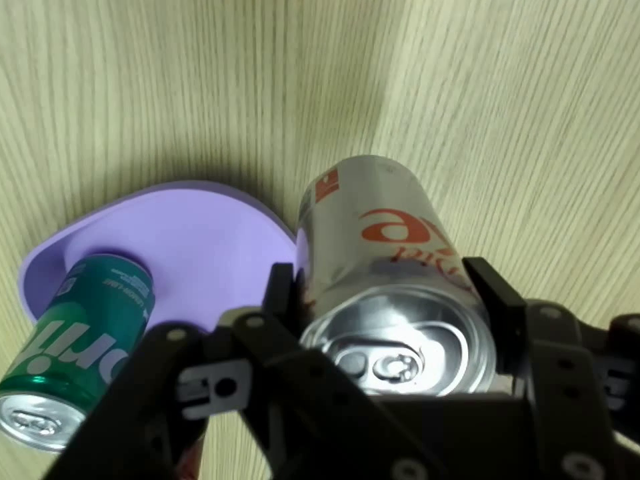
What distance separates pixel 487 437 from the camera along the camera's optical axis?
8.7cm

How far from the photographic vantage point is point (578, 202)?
0.293m

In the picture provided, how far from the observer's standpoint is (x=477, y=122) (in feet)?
0.852

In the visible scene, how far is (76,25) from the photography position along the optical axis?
0.221m

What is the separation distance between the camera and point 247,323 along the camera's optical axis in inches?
4.69

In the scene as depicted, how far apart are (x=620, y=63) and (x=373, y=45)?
119mm

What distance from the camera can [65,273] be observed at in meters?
0.314

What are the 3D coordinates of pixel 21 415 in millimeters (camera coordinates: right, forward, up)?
(-146, 230, -86)

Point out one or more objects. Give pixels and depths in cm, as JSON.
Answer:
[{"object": "purple plate", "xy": [211, 234], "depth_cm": 29.7}, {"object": "silver can", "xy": [377, 227], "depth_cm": 15.1}]

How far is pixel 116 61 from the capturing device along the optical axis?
0.232 m

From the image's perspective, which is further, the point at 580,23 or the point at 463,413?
the point at 580,23

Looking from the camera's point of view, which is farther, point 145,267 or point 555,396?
point 145,267

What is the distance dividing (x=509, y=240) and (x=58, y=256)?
284 millimetres

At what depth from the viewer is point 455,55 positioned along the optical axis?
0.778 ft

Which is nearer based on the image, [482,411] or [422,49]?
[482,411]

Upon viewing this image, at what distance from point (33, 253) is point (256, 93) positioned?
0.157 metres

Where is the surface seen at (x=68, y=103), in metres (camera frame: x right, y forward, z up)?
(-0.131, 0.245, 0.071)

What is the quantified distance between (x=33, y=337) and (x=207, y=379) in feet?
0.618
